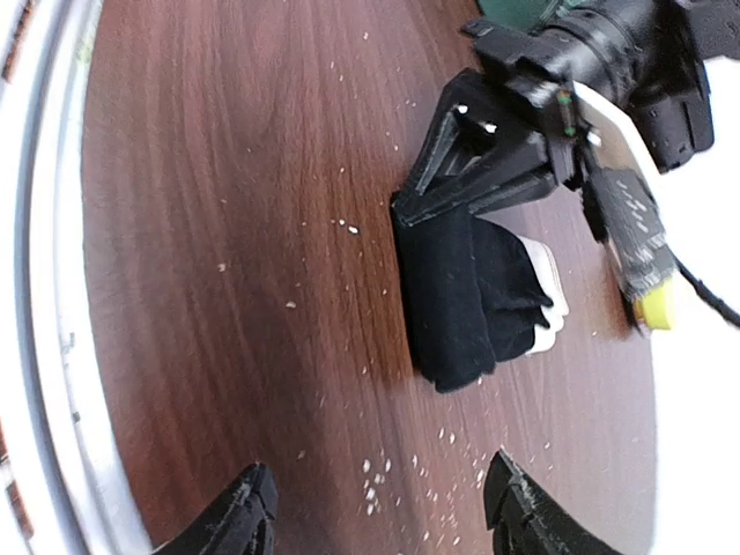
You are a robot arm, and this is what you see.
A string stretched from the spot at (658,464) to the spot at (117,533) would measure 0.79 m.
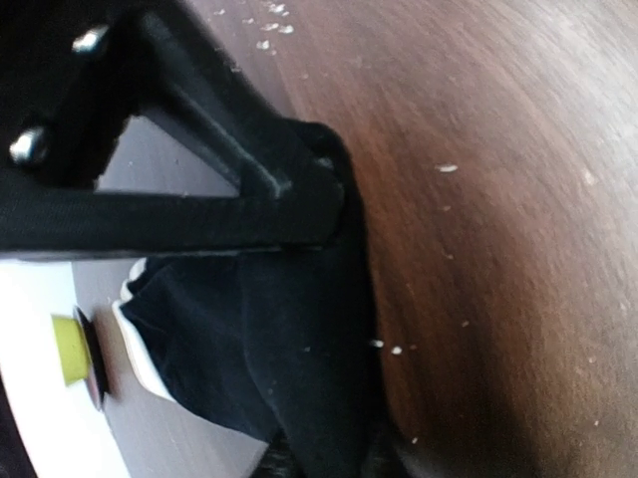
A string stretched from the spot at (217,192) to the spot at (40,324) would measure 0.56 m.
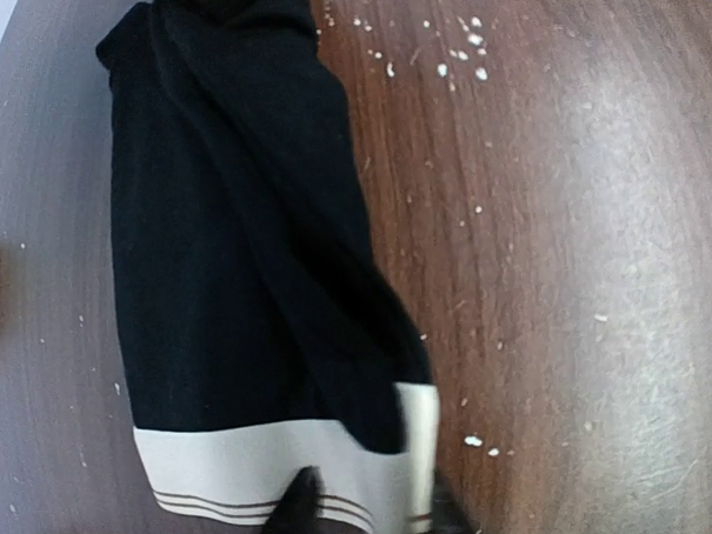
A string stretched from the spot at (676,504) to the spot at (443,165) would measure 0.13 m.
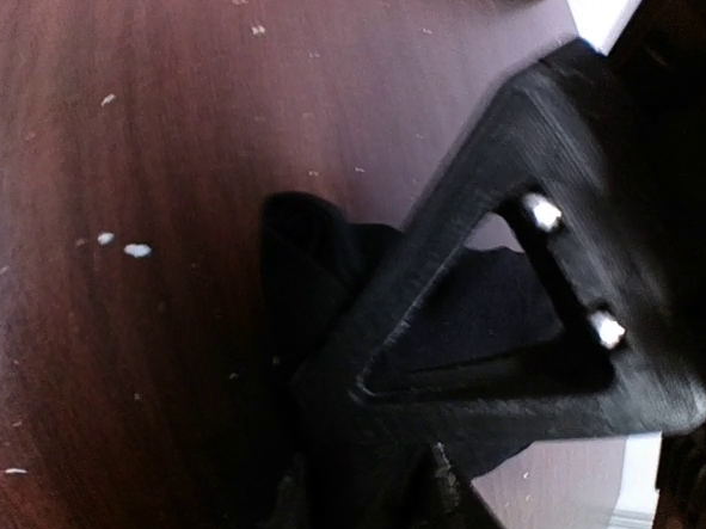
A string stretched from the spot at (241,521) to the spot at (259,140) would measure 0.09 m.
